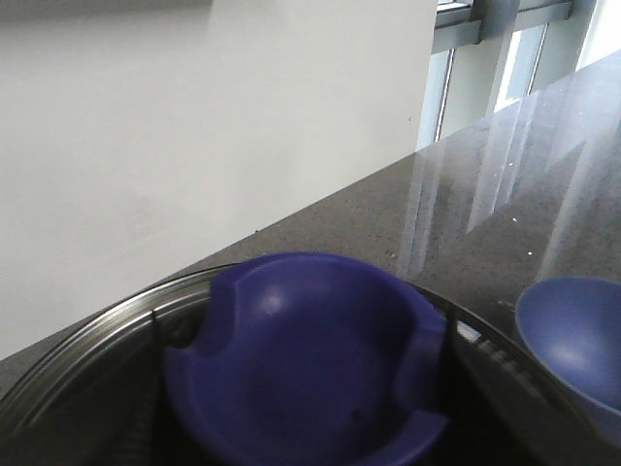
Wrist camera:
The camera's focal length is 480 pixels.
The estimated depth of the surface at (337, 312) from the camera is one hundred sixteen millimetres.
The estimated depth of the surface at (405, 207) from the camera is six hundred twenty-two millimetres.
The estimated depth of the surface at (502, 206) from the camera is six hundred thirty-three millimetres.
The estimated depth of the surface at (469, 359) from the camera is ninety-six millimetres.
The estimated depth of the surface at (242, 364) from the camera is one hundred two millimetres.
